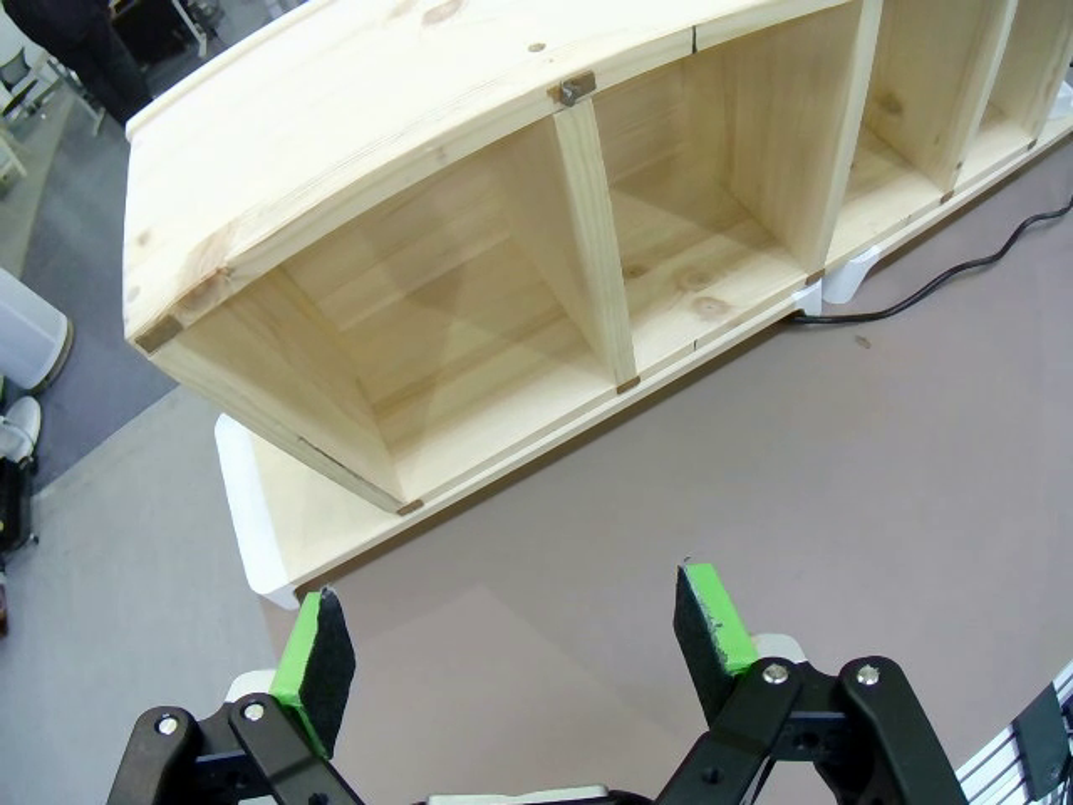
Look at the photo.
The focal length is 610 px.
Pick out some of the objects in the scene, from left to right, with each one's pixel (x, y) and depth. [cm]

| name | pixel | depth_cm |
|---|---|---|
| white trash bin | [36, 336] | 148.4 |
| wooden cubby shelf | [416, 252] | 50.0 |

